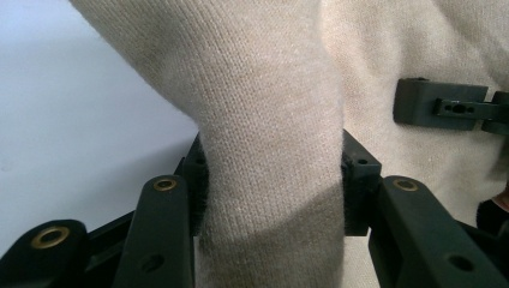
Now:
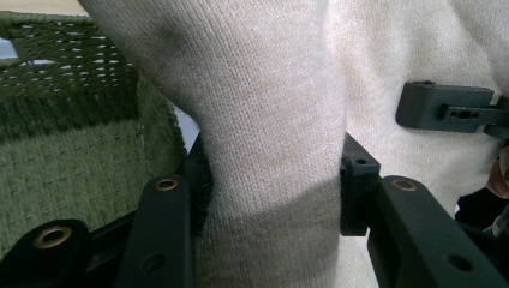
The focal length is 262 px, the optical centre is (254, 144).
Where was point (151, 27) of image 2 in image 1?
moved
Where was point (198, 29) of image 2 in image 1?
moved
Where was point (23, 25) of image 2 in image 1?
out of view
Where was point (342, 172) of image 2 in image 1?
on the gripper
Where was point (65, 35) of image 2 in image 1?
out of view
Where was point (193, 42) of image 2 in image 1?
moved
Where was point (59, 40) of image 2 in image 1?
out of view
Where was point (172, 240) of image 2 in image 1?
on the gripper
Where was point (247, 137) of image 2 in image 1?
moved
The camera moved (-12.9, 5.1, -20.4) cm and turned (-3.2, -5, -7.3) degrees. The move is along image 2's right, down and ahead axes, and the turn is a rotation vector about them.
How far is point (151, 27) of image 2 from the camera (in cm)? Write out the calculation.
In image 1: it moved, so can't triangulate
Depth ~ 6.8 cm
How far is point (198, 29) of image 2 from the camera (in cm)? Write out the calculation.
In image 1: it moved, so can't triangulate
Depth ~ 6.5 cm
